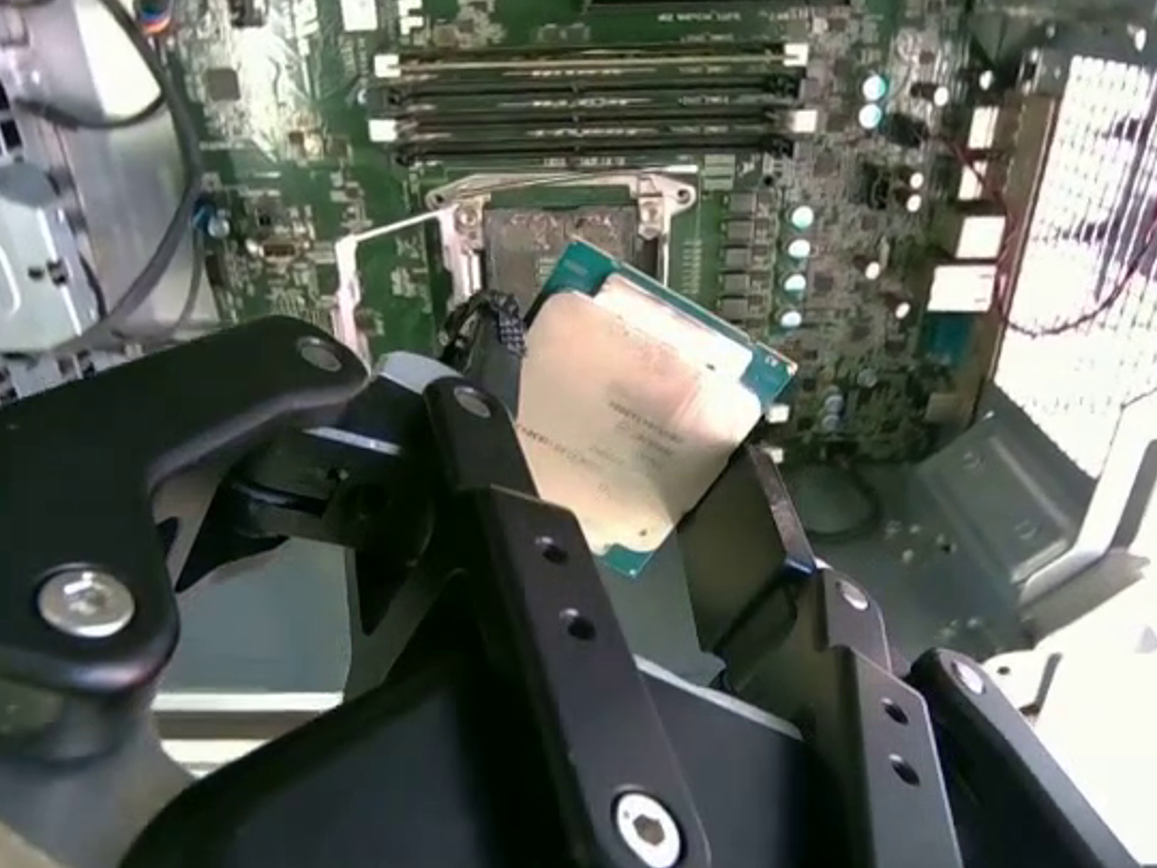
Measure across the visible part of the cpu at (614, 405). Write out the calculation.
Actual size: about 4.3 cm
Endpoints: (526, 346), (718, 475)
Size in pixels = sqrt((718 - 526)^2 + (475 - 346)^2) = 231 px
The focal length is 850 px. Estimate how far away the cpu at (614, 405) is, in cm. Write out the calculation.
Depth = focal length * actual size / size in pixels = 850 * 4.3 / 231 = 15.8 cm
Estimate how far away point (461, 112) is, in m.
0.307
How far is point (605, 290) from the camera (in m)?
0.141
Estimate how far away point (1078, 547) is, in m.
0.241
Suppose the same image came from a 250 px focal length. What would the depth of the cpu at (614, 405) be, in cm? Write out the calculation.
Depth = focal length * actual size / size in pixels = 250 * 4.3 / 231 = 4.7 cm
